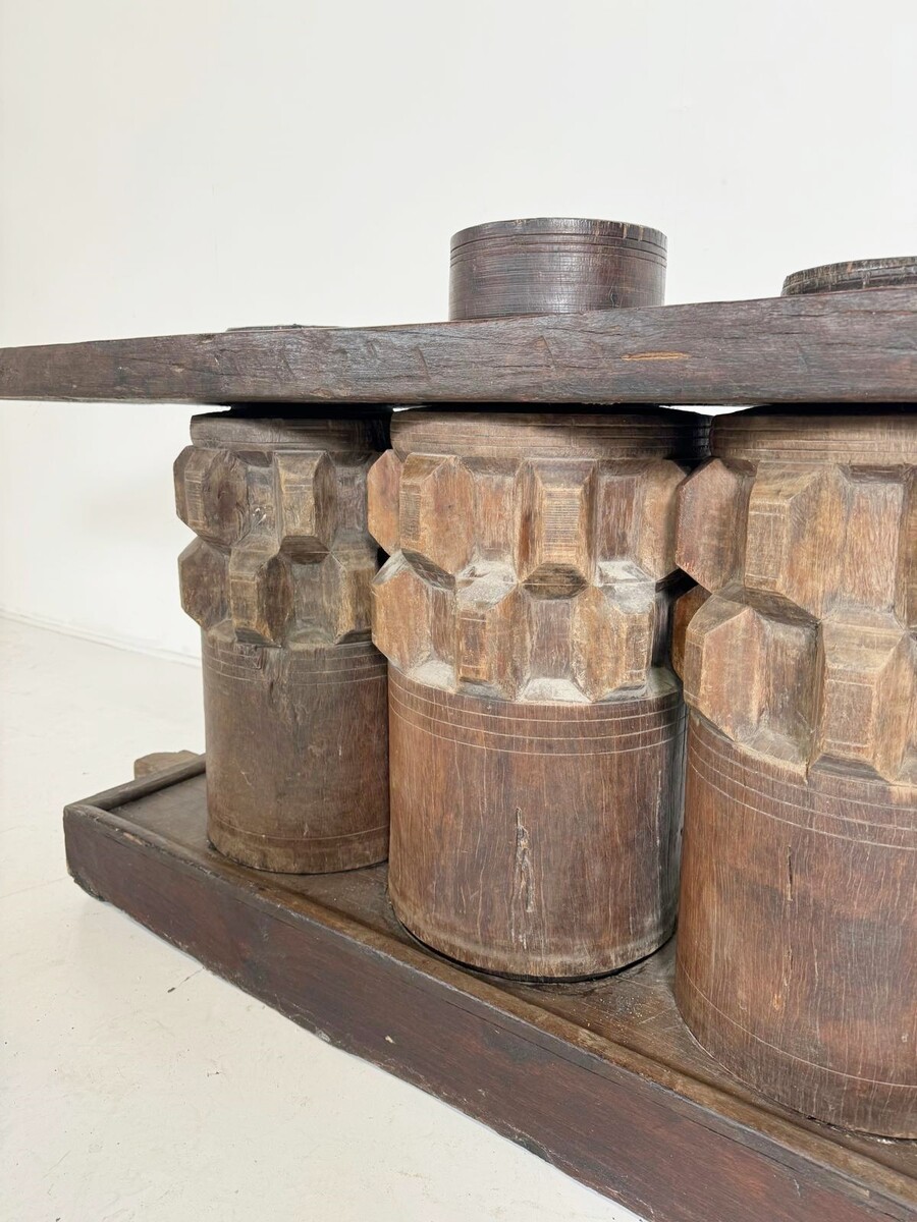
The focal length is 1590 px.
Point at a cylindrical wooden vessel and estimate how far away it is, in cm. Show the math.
Pixel: (531, 683)
Edges: (526, 414), (540, 977)
Span in pixels = √((540 - 526)² + (977 - 414)²) = 563 px
Physical span ≈ 54.3 cm
Distance from the camera = focal length · physical span / span in pixels = 1590 · 54.3 / 563 = 153.4 cm
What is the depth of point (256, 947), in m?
1.739
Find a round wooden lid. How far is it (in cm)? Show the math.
Pixel: (554, 268)
Edges: (451, 273), (664, 261)
Span in pixels = √((664 - 451)² + (273 - 261)²) = 213 px
Physical span ≈ 21.5 cm
Distance from the camera = focal length · physical span / span in pixels = 1590 · 21.5 / 213 = 160.5 cm
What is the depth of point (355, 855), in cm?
182.0
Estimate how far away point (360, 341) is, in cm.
142.4
